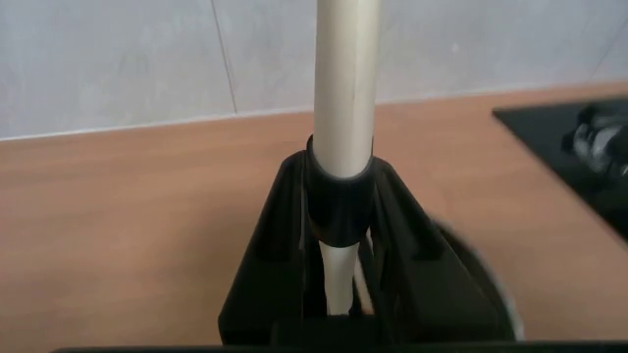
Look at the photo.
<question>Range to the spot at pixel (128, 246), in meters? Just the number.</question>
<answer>0.415</answer>
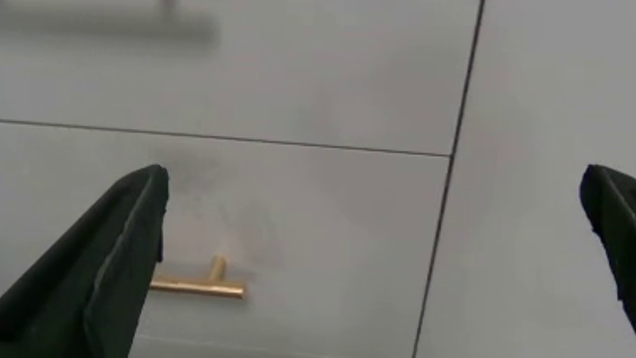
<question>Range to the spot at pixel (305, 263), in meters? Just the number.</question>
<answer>0.397</answer>
